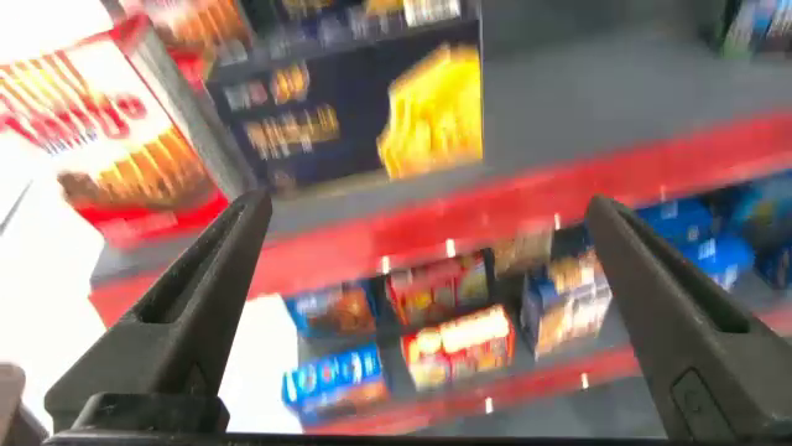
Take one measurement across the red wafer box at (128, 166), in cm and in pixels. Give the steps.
Actual span ≈ 13.0 cm
Endpoints: (55, 51), (171, 233)
Span in pixels = √((171 - 55)² + (233 - 51)²) = 216 px
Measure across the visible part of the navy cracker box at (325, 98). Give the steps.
Actual span ≈ 15.4 cm
Endpoints: (217, 112), (479, 80)
Span in pixels = √((479 - 217)² + (112 - 80)²) = 264 px
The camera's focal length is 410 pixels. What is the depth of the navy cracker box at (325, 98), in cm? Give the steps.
Depth = focal length · actual span / span in pixels = 410 · 15.4 / 264 = 23.9 cm
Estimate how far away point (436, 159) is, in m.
0.28
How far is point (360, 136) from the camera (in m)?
0.26
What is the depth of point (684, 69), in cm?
32.2
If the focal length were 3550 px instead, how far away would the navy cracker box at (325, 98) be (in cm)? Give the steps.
Depth = focal length · actual span / span in pixels = 3550 · 15.4 / 264 = 207.1 cm
